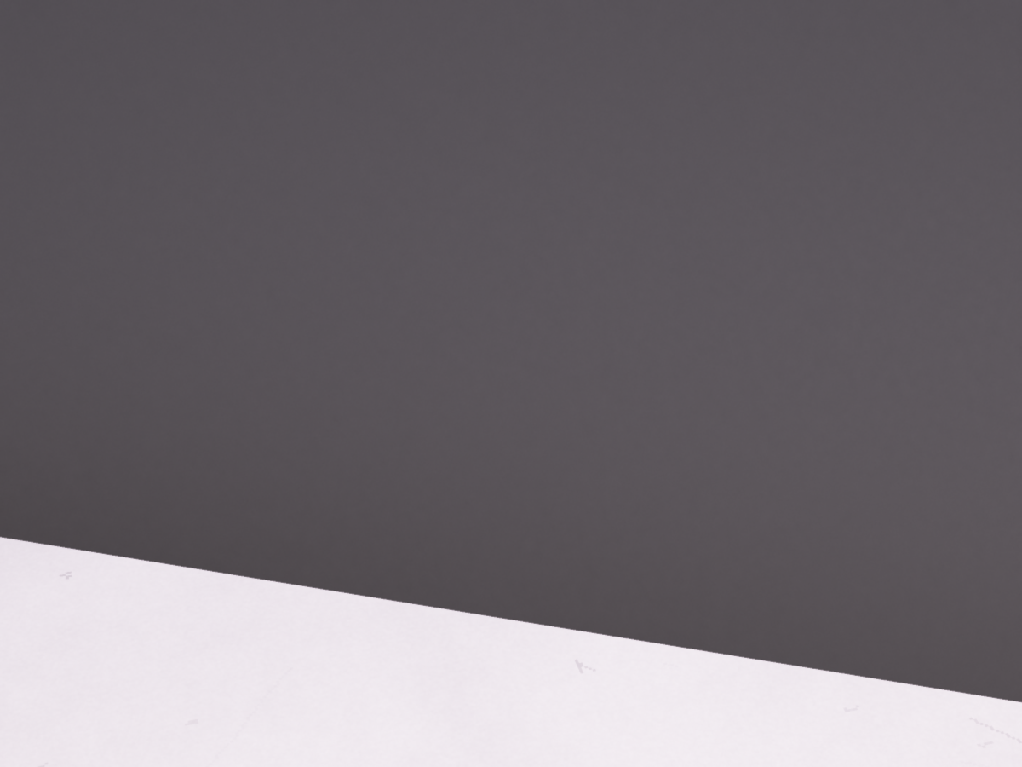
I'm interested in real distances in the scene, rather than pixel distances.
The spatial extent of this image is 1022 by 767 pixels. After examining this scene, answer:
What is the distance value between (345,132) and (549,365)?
0.042 metres

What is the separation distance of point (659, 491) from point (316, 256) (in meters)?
0.058

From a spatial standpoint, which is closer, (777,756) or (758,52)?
(758,52)

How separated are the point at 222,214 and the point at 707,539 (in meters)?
0.081

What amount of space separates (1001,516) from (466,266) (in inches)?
3.09

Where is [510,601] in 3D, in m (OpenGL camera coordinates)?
(0.000, -0.033, -0.266)

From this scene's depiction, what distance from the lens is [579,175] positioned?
227 millimetres

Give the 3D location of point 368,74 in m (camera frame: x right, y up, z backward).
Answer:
(-0.018, 0.040, -0.228)

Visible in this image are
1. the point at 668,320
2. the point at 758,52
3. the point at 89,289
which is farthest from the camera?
the point at 89,289

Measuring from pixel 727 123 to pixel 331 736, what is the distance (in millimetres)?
100

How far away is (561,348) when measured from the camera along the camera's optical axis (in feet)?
0.791

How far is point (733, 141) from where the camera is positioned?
0.219 meters

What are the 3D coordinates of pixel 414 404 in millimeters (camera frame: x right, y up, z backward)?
(-14, -3, -252)

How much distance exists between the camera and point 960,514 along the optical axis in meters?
0.237

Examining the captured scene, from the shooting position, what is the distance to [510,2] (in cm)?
21.8

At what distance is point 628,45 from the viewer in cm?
21.7

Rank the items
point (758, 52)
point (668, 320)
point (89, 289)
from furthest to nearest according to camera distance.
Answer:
point (89, 289), point (668, 320), point (758, 52)

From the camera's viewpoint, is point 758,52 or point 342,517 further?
point 342,517

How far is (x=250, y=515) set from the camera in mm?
271

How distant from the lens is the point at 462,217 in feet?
0.771

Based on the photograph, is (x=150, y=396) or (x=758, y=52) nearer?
(x=758, y=52)

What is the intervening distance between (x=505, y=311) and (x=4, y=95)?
75 mm

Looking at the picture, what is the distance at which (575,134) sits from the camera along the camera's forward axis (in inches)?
8.84
